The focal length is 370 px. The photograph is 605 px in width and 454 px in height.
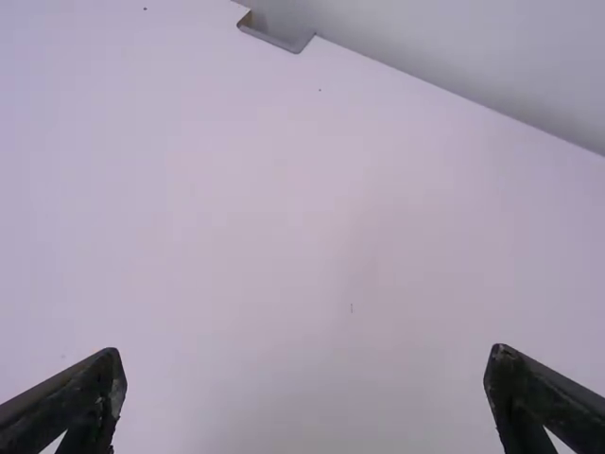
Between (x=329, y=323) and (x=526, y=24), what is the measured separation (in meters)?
0.26

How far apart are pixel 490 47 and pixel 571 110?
0.279ft

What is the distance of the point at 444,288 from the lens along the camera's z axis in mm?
230

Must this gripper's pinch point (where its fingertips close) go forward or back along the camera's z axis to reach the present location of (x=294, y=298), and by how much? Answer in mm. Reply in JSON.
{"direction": "forward", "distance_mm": 126}

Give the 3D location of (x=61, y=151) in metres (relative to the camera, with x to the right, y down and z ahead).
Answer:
(-0.168, -0.055, 0.255)

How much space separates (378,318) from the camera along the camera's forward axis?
0.22 metres

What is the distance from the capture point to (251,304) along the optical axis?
21.8cm

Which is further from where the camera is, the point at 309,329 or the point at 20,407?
the point at 309,329

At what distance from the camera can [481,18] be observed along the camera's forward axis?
0.28 m

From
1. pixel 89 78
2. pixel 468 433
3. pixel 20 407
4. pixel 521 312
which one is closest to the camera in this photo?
pixel 20 407

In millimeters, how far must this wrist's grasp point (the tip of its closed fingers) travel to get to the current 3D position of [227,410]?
121

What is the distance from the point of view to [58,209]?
0.24 meters

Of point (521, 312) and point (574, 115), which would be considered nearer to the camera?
point (521, 312)

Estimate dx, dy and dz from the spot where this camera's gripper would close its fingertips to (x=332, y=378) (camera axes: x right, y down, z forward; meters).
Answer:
(0.015, 0.046, 0.108)

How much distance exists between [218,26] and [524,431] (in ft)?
1.16

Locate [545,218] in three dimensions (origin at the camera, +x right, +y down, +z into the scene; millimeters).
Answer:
(171, -9, 259)

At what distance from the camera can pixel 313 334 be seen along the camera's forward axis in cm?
21.3

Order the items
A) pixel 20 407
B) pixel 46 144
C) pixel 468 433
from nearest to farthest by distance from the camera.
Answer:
pixel 20 407 < pixel 468 433 < pixel 46 144

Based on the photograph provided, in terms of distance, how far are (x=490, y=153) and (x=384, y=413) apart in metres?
0.20

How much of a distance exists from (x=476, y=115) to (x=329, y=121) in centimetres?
12.2

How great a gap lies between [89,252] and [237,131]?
5.05 inches

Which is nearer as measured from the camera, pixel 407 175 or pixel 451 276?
pixel 451 276

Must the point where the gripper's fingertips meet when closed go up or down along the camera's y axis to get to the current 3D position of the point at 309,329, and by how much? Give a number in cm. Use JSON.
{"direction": "down", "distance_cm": 2.2}

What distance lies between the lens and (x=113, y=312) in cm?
21.0

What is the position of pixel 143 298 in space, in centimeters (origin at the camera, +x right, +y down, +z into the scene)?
(-9.3, 3.9, 21.5)

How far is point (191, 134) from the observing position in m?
0.27

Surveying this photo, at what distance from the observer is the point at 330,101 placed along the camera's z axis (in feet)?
0.96
